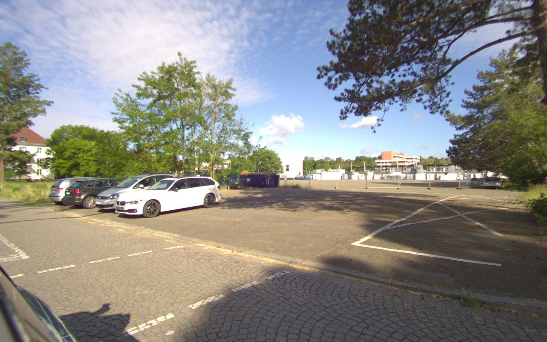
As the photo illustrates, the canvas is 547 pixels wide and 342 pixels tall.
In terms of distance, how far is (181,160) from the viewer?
22.9 m

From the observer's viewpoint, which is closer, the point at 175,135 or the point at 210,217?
the point at 210,217

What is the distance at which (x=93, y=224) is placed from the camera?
32.9 ft

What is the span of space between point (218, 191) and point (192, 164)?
11893 mm

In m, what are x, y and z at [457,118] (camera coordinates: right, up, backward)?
(26.84, 7.10, -40.59)

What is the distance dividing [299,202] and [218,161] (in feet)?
39.7

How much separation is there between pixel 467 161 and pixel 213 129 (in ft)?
111

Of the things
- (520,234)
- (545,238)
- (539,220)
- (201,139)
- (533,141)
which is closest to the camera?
(545,238)

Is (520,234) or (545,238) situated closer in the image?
(545,238)

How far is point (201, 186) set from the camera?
12.7 metres

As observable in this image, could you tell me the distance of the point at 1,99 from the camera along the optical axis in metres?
60.7

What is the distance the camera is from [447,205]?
1254 centimetres

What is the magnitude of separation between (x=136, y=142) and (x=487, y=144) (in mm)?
44879

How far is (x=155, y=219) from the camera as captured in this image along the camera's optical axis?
10.5m

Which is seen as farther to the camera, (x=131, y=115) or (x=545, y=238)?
(x=131, y=115)

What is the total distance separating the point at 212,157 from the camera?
2580cm

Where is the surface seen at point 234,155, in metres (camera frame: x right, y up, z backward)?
(-3.54, 1.39, -28.72)

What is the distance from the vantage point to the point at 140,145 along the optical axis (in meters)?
18.6

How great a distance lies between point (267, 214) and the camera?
10819mm

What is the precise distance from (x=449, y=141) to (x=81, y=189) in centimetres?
4269

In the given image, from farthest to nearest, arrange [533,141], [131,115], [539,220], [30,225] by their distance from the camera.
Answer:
[533,141], [131,115], [30,225], [539,220]

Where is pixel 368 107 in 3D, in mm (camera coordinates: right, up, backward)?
(4125, 2516, -11823)

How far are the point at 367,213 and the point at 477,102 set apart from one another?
3967 centimetres
